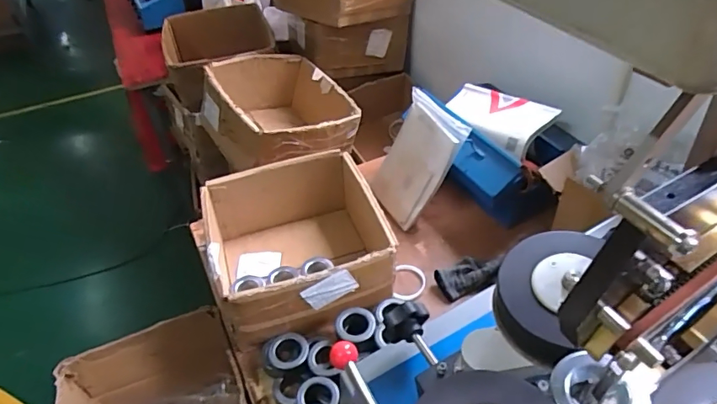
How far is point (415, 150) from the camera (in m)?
1.105
